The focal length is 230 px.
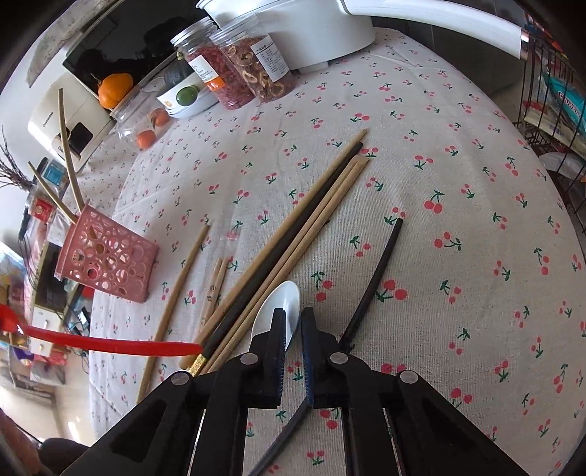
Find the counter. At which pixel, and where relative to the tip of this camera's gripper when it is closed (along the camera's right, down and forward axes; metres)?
(458,165), offset (0.116, -0.103, -0.009)

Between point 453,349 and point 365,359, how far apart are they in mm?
50

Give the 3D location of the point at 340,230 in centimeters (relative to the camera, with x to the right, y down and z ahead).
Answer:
(2.9, -1.7, 14.1)

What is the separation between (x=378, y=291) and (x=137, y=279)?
219 millimetres

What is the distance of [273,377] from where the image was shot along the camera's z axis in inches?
2.91

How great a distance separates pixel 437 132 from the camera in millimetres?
135

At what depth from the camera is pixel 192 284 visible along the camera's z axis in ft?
0.573

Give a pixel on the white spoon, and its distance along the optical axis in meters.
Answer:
(284, 298), 0.129 meters

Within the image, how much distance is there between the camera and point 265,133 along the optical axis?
0.208 metres

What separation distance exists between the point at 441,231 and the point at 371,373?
9.4 cm

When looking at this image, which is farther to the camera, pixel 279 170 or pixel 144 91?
pixel 144 91

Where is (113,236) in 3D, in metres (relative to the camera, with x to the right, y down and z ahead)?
(-0.173, -0.021, 0.163)

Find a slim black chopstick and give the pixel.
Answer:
[381,264]

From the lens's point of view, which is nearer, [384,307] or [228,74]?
[384,307]

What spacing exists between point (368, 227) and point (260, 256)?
7.3 centimetres

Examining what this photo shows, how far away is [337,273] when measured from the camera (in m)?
0.132

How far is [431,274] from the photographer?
0.358 feet

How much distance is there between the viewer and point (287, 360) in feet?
0.406

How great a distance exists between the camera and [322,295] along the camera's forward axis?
0.131 m
